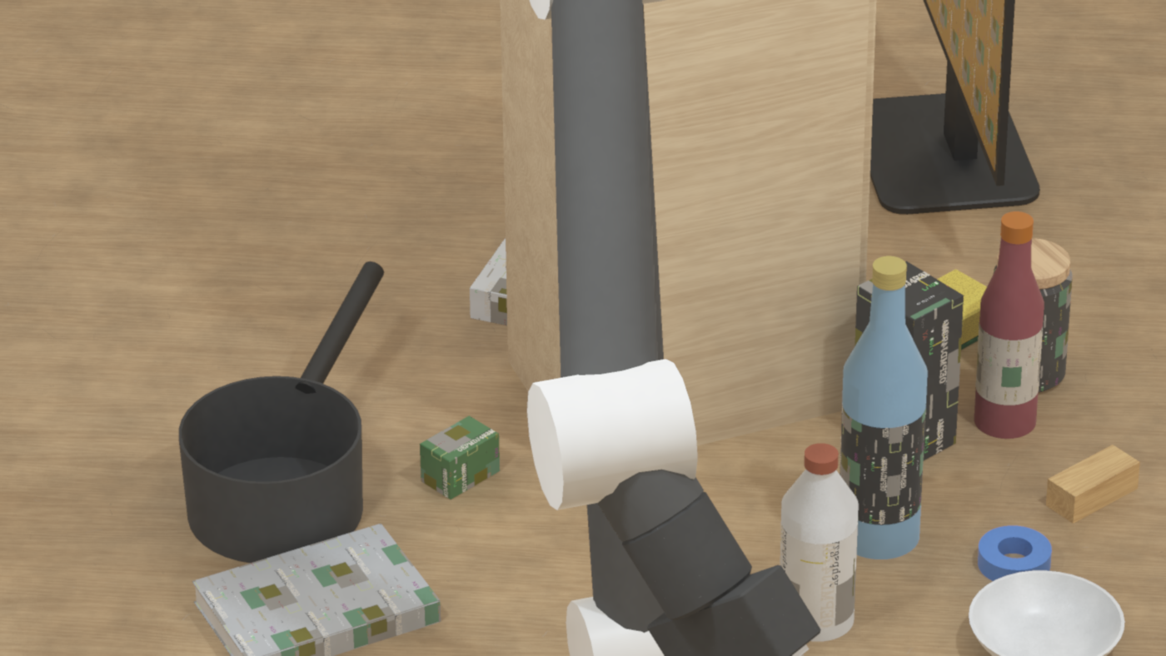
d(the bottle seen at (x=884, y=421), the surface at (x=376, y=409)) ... 0.56 m
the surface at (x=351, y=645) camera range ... 3.72 m
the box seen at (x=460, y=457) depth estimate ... 3.88 m
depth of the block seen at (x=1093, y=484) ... 3.86 m
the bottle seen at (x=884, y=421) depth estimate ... 3.73 m
